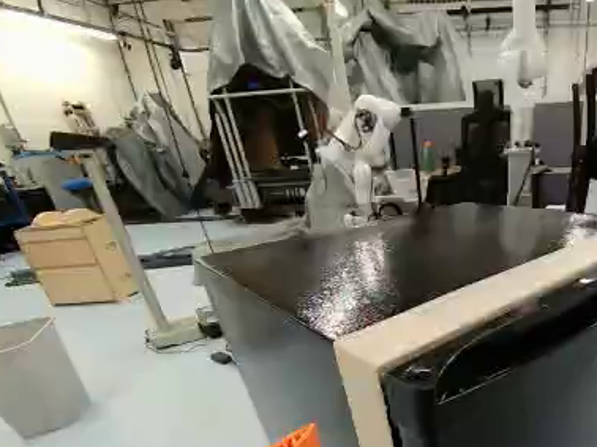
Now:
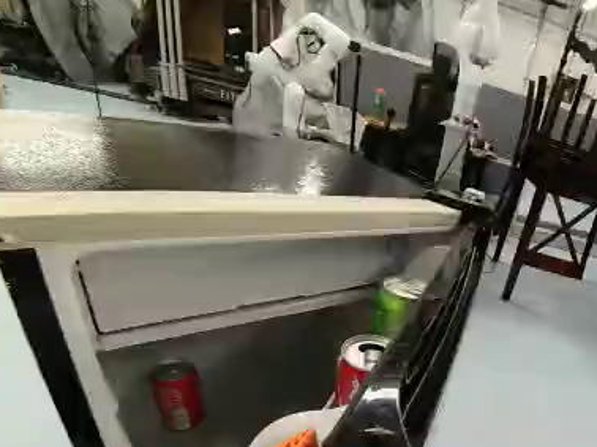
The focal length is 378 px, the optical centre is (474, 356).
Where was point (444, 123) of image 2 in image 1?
[506, 153]
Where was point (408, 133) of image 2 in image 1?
[465, 173]
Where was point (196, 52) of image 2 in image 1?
[257, 163]
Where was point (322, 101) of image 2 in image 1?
[382, 170]
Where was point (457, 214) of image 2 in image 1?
out of view
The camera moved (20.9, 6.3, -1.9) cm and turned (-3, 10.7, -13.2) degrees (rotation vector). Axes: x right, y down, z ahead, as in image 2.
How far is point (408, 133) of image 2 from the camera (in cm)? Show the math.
Same point in image 1: (465, 173)
Lens distortion: small
Without the rotation = (465, 173) rotated by (3, -10.7, 13.2) degrees = (439, 140)
Shift in x = 439 − 408 = 31 px
Pixels from centre = 439 − 474 = -35 px
Depth = (focal length × move right − pixels from centre × move ahead) ÷ shift = (378 × 20.9 − (-35) × (-1.9)) ÷ 31 = (7900.2 − 66.5) ÷ 31 = 7833.7 ÷ 31 = 252.7 cm
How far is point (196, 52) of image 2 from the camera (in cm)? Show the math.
Same point in image 1: (257, 163)
Lens distortion: too large to triangulate
Depth by eye ≈ 403.3 cm
